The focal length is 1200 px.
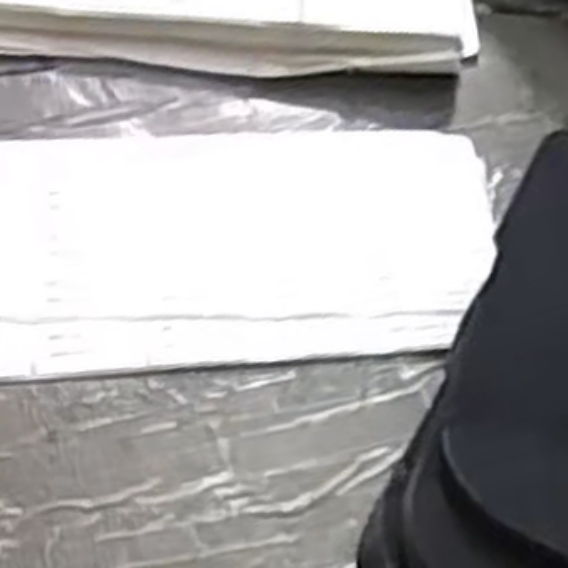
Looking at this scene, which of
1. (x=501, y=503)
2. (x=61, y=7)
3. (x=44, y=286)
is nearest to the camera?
(x=501, y=503)

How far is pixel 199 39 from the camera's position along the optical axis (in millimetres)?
504

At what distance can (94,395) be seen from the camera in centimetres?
44.0

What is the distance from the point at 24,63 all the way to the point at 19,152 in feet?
0.15

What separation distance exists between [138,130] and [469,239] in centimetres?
14.0

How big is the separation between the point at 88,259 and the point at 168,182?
0.156 ft

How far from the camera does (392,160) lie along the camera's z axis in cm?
49.6

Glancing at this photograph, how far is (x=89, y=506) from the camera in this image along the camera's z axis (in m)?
0.42

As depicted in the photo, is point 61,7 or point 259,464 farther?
point 61,7

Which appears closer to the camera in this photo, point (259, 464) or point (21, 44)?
point (259, 464)

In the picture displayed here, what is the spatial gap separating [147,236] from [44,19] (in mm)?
111

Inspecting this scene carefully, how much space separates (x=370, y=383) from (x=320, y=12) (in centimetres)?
15.8

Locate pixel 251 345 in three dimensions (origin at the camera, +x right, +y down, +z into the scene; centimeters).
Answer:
(-1.3, 2.3, 45.5)

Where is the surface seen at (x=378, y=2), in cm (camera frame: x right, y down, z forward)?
(4.0, -11.8, 50.3)

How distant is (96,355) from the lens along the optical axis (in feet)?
1.46

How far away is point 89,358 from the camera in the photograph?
444 millimetres

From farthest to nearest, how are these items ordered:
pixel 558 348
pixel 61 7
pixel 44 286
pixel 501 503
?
pixel 61 7 > pixel 44 286 > pixel 558 348 > pixel 501 503

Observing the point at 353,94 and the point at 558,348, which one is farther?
the point at 353,94

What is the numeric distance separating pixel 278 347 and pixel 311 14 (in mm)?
144

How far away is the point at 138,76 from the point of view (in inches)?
19.89

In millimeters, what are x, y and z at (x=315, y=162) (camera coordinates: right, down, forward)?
(12, -50, 490)

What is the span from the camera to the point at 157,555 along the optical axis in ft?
1.37

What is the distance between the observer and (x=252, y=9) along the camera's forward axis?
19.68 inches
